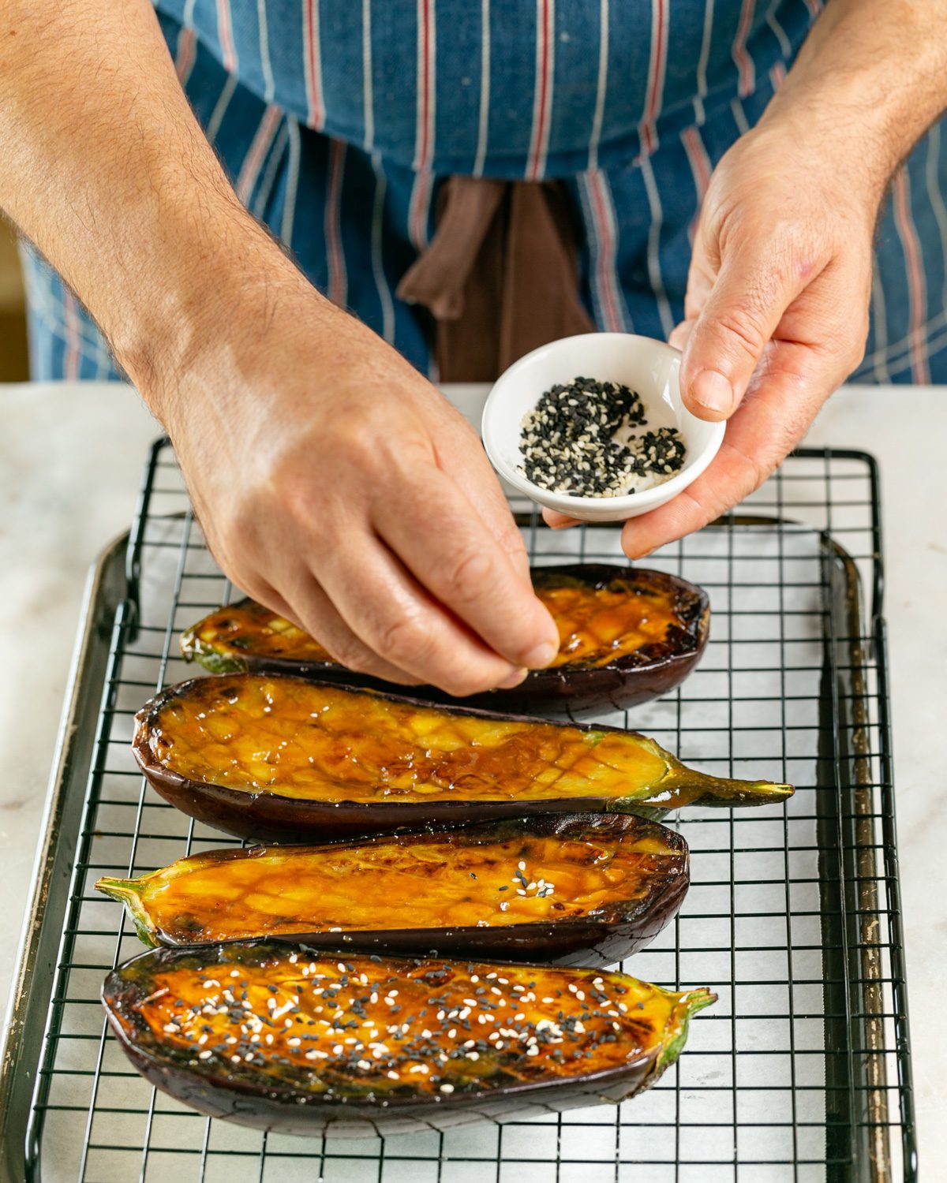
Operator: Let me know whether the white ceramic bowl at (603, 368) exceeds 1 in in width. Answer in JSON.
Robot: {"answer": true}
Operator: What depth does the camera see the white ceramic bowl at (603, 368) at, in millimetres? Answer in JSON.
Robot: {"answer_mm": 618}
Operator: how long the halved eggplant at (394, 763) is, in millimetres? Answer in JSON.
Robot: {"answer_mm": 203}
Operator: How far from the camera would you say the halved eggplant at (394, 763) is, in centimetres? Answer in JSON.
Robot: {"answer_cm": 59}
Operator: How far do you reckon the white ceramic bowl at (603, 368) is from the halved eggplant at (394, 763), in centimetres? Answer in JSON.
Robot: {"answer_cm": 15}
